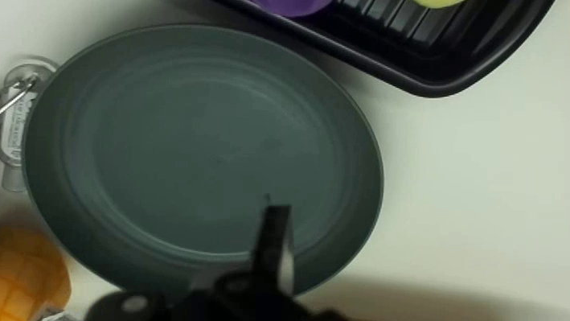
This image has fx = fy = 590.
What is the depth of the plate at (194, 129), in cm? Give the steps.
True size ≈ 24.5 cm
Edge pixels: (25, 173), (377, 149)
Apparent size = √((377 - 25)² + (173 - 149)²) = 353 px
Distance = focal length · true size / apparent size = 590 · 24.5 / 353 = 40.9 cm
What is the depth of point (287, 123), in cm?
43.1
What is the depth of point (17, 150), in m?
0.412
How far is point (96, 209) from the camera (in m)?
0.460
